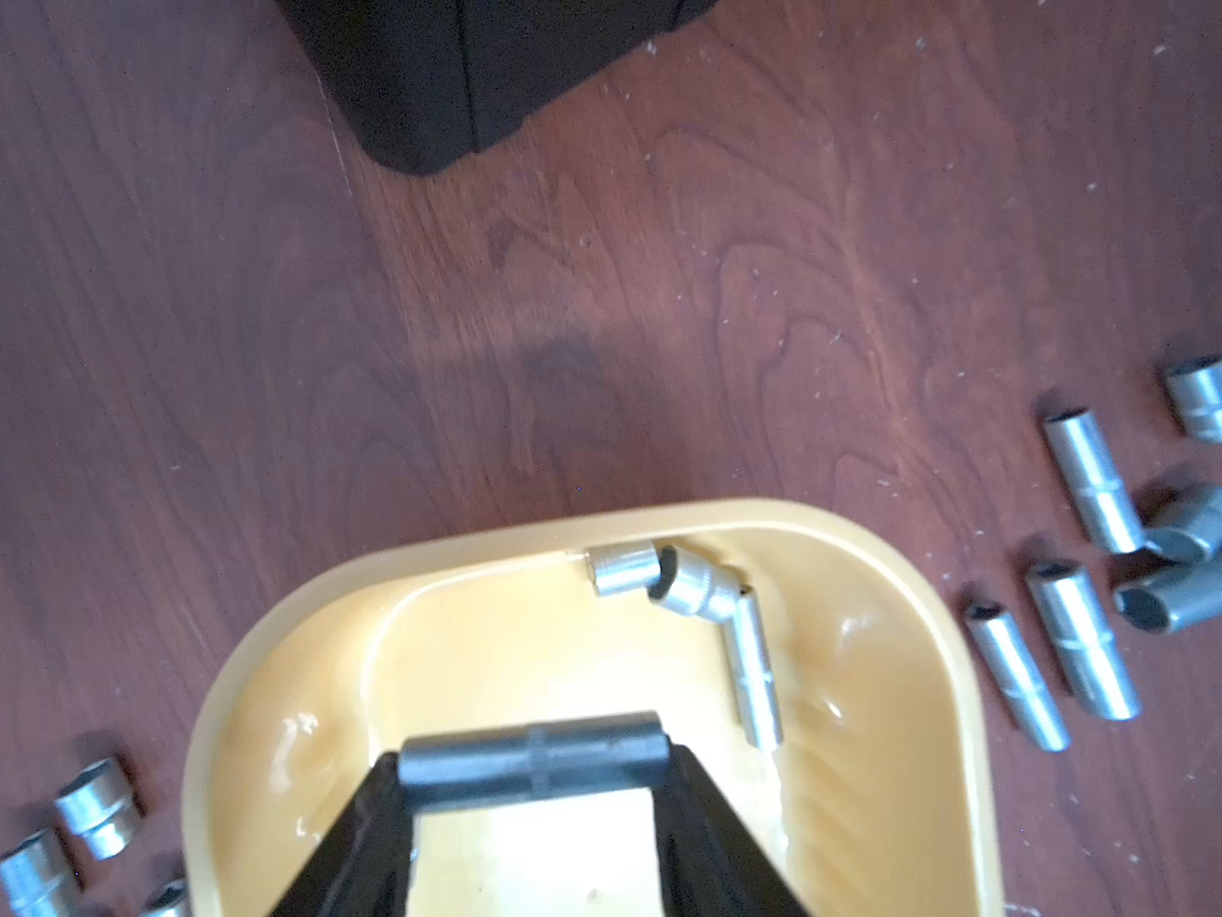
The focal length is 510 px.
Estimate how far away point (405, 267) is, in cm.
16.8
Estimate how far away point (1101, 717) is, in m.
0.176
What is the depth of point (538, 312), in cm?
17.0
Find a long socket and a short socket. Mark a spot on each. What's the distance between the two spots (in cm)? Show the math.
Long socket: at (1060, 584), depth ≈ 16.8 cm
Short socket: at (98, 800), depth ≈ 15.7 cm
Difference across the image ≈ 31.2 cm
Depth difference = 16.8 - 15.7 = 1.1 cm
Straight-line distance = √(difference across the image² + depth difference²) = √(31.2² + 1.1²) = 31.2 cm
